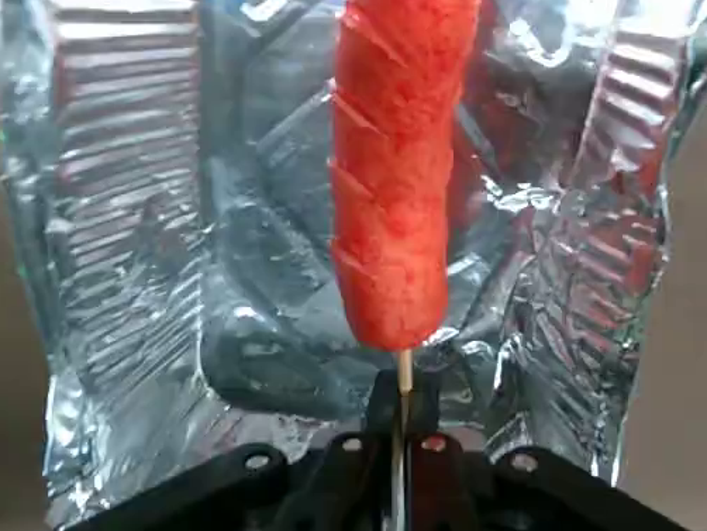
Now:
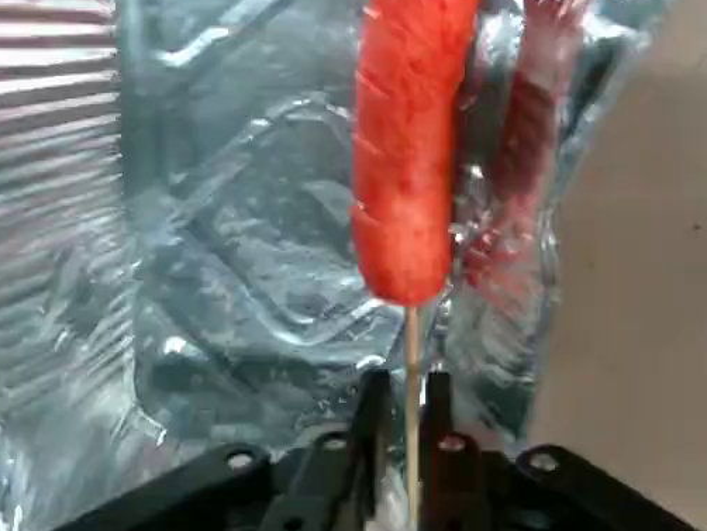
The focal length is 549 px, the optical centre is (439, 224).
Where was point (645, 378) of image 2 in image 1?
out of view
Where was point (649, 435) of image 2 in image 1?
out of view
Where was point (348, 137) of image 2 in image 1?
hidden
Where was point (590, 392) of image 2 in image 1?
[688, 343]
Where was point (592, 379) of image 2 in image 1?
[688, 329]
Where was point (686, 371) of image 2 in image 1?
out of view
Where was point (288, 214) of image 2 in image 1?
hidden
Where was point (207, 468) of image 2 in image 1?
on the gripper
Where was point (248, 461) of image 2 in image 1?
on the gripper
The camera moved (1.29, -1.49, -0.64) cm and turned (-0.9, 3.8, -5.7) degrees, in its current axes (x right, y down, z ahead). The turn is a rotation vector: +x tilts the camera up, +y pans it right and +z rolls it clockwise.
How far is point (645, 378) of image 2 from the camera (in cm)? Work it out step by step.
Match in image 1: out of view, so can't triangulate
Depth ≈ 19.1 cm
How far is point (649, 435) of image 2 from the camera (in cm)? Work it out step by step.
Match in image 1: out of view, so can't triangulate
Depth ≈ 20.0 cm
